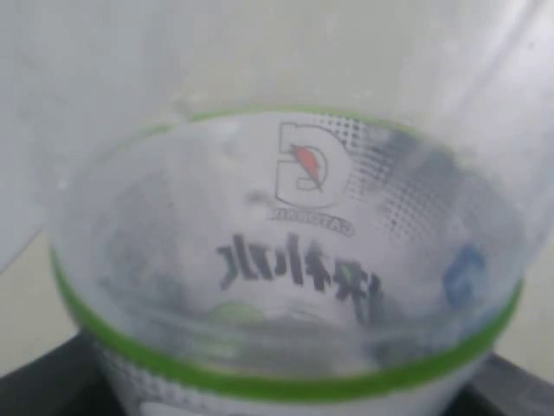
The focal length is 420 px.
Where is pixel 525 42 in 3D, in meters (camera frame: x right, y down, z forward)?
(0.185, -0.109, 0.319)

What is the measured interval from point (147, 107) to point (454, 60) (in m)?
0.298

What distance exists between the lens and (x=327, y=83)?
0.392m

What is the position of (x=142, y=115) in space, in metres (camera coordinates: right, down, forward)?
(-0.139, -0.076, 0.447)

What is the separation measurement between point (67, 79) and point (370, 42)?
274 mm

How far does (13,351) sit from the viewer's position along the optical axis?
0.276 metres

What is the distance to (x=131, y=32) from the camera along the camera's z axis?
16.60 inches

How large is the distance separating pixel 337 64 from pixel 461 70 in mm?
112

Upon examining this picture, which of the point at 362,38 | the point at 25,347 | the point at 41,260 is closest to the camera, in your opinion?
the point at 25,347

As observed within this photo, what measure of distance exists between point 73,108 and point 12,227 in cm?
11.3

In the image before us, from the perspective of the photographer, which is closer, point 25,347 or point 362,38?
point 25,347

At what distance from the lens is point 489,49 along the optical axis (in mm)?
329

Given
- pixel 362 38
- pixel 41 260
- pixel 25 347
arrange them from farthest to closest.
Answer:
pixel 362 38
pixel 41 260
pixel 25 347

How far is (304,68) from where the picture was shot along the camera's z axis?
414mm

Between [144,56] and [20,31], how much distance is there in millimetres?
121

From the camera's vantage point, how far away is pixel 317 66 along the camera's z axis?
408 mm

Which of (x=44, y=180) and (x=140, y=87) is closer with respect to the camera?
(x=44, y=180)

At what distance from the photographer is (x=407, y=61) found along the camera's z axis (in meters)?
0.360

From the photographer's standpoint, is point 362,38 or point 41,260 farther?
point 362,38

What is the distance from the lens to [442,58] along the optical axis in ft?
1.128

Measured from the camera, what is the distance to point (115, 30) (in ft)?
1.343

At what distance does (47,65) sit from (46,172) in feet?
0.294

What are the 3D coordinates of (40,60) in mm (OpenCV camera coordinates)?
(-194, -106, 354)
